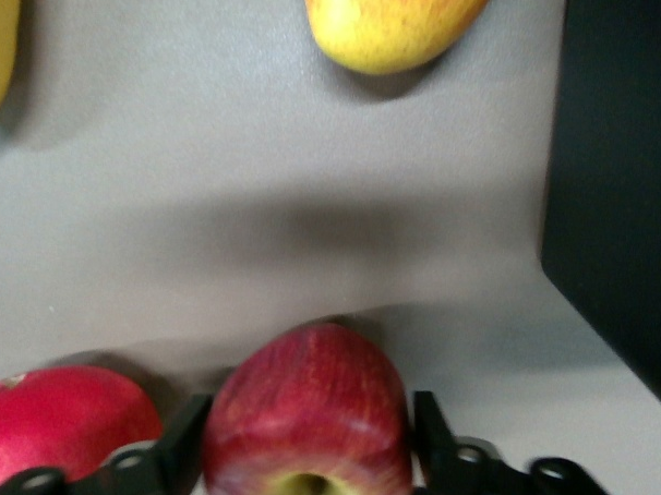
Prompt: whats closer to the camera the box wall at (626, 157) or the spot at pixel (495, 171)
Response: the box wall at (626, 157)

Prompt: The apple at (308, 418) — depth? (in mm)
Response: approximately 109 mm

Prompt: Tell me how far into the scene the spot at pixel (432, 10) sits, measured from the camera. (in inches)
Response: approximately 3.9 in

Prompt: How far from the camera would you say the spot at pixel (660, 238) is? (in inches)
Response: approximately 3.5 in

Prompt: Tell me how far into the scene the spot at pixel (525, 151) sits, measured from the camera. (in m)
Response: approximately 0.149 m

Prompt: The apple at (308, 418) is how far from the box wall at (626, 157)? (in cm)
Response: approximately 10.4 cm

